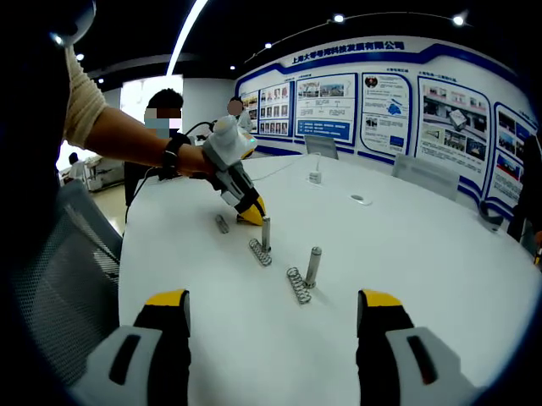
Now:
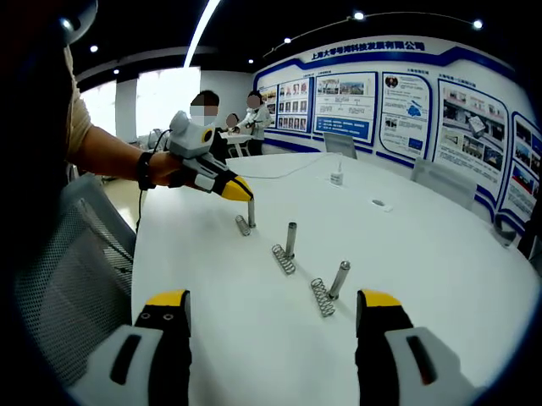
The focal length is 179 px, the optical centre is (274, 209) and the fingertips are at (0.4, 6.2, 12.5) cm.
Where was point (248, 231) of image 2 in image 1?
[228, 229]
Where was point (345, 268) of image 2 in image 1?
[317, 253]
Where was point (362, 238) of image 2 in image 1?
[339, 231]
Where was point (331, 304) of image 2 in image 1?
[307, 291]
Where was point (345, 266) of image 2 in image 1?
[316, 252]
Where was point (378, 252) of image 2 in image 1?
[356, 243]
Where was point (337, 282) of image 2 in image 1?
[311, 269]
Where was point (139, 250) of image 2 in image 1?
[126, 251]
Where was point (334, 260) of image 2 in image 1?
[309, 249]
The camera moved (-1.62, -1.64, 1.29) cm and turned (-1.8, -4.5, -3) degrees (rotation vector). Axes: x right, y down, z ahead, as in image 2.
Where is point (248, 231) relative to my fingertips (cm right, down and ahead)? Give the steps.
In image 1: (228, 229)
Lens distortion: small
Corrected for the turn = (228, 229) rotated by (1.8, 4.5, 3) degrees = (242, 221)
Parallax in y = 221 − 231 = -10 px
Pixels from centre = 221 − 209 = 12 px
Depth = (focal length × move down − pixels from centre × move ahead) ÷ parallax = (179 × (-1.64) − 12 × 1.29) ÷ (-10) = (-293.56 − 15.48) ÷ (-10) = -309.04 ÷ (-10) = 30.9 cm
Right of the camera = (x − centre x) × depth ÷ focal length = (248 − 274) × 30.9 ÷ 179 = -4.5 cm
Down from the camera = (y − centre y) × depth ÷ focal length = (231 − 209) × 30.9 ÷ 179 = 3.8 cm
Offset = (right, down, depth) − fingertips = (-4.5, 3.8, 30.9) − (0.4, 6.2, 12.5) = (-4.9, -2.4, 18.4) cm
Between the fingers? no
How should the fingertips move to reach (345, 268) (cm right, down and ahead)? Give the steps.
In image 1: (317, 253)
Lens distortion: too large to triangulate
Estimated depth ≈ 16.8 cm
Right of the camera ≈ 7.5 cm
Down from the camera ≈ 6.1 cm
Offset = (right, down, depth) − fingertips = (7.5, 6.1, 16.8) − (0.4, 6.2, 12.5) = (7.1, -0.1, 4.3) cm
Between the fingers? no
